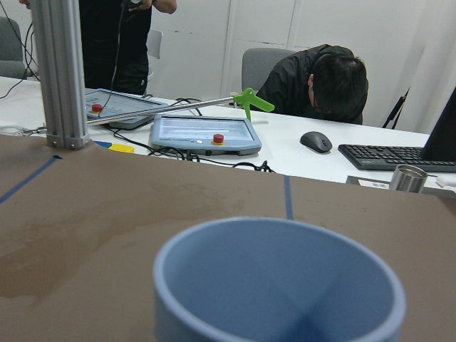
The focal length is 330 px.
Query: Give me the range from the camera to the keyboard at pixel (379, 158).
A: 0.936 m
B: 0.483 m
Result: A
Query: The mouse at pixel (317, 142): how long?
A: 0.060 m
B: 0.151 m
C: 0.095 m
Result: C
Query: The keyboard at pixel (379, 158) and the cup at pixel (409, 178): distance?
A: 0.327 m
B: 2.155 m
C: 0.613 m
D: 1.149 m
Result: A
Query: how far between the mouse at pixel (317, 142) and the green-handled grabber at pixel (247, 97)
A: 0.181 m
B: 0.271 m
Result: B
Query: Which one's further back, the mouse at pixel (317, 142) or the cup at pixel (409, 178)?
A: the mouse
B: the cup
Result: A
